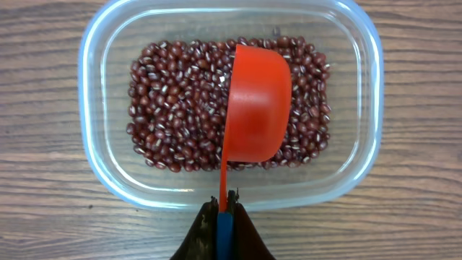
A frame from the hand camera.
How far should you strafe to line up with the bowl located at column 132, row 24? No need to be exact. Say it as you would aloud.
Answer:
eight centimetres to the left
Need depth of the bowl from the camera. No need to be exact. Say it as you would aloud.
Answer:
nineteen centimetres
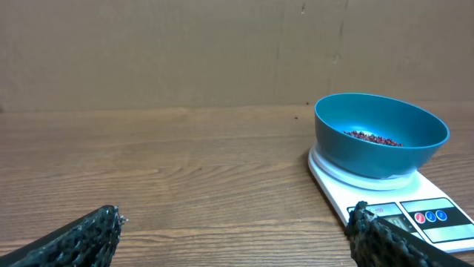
How far should you strafe to line up with the bowl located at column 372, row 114? No need to be exact. Say it as you would aloud.
Answer:
twenty-three centimetres to the right
Need depth of the bowl from the camera. No need to be exact. Say it as you would aloud.
Answer:
forty-one centimetres
